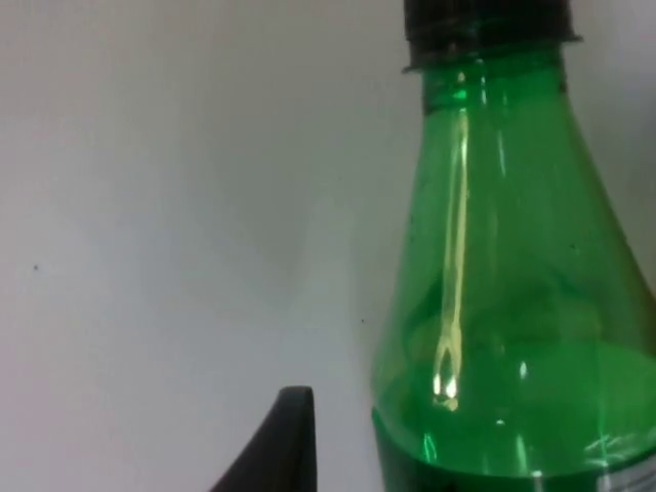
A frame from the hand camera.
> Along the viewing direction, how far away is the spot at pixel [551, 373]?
Close to 13.2 cm.
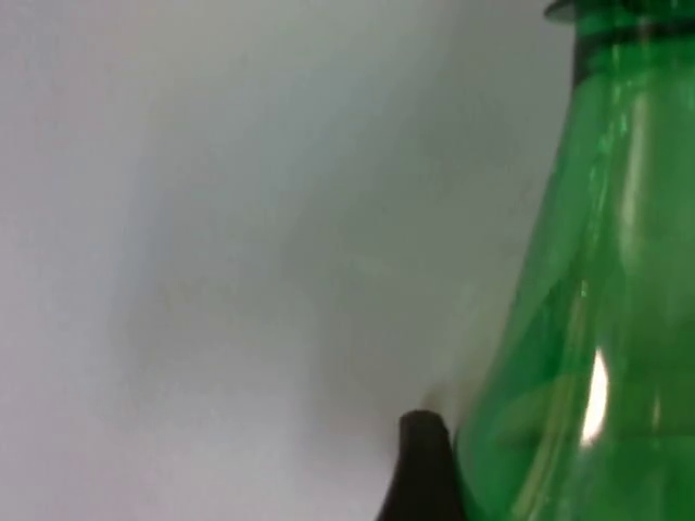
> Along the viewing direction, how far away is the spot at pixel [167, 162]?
Close to 11.3 cm.
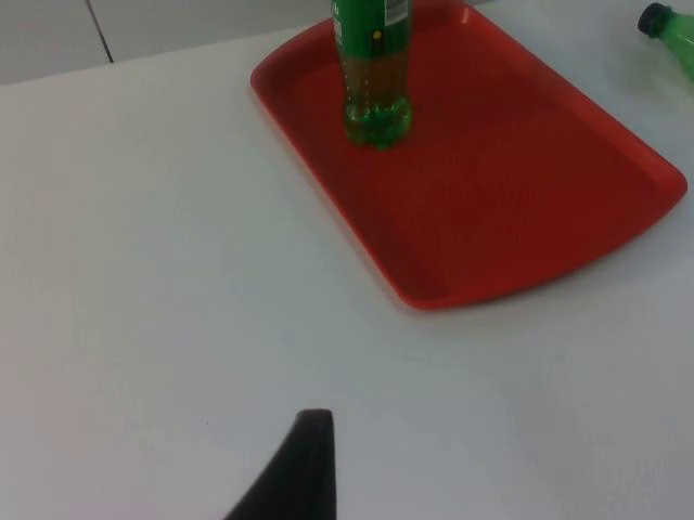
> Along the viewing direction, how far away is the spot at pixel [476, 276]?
Close to 49.5 cm.
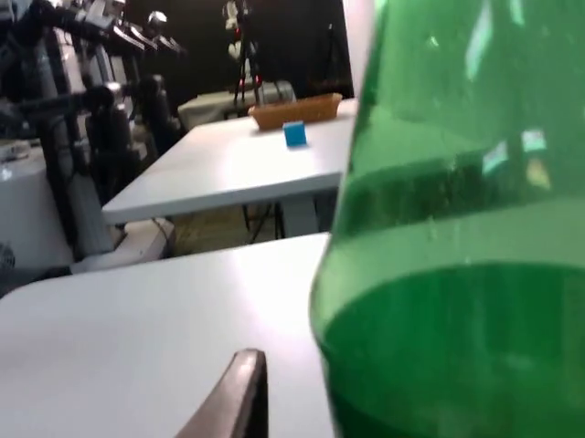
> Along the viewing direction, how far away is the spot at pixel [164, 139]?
Close to 175.6 cm.
